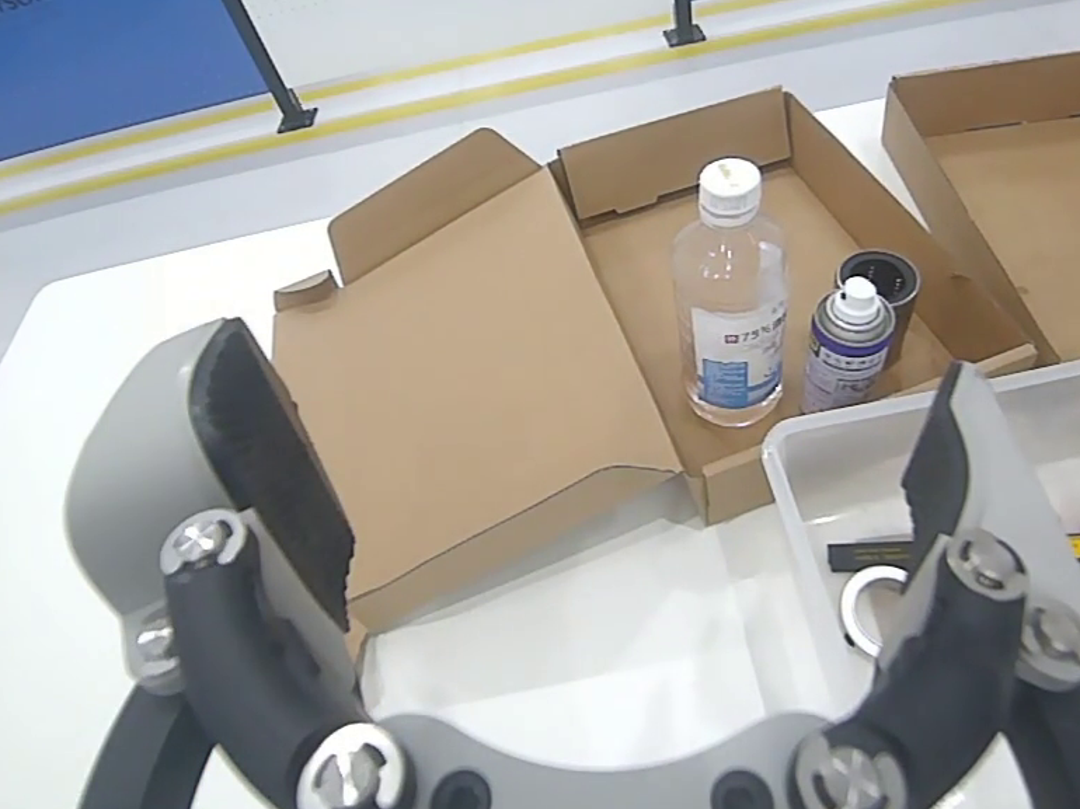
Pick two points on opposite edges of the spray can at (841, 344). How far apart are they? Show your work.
Real span ~ 4.1 cm
Edge pixels: (810, 341), (887, 350)
Apparent span = sqrt((887 - 810)**2 + (350 - 341)**2) = 78 px
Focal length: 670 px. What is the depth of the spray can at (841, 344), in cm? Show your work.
Depth = focal length * real span / apparent span = 670 * 4.1 / 78 = 35.2 cm
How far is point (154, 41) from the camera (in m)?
2.231
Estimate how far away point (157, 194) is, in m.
2.270
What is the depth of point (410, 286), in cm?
54.4
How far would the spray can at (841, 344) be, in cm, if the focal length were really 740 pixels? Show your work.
Depth = focal length * real span / apparent span = 740 * 4.1 / 78 = 38.9 cm
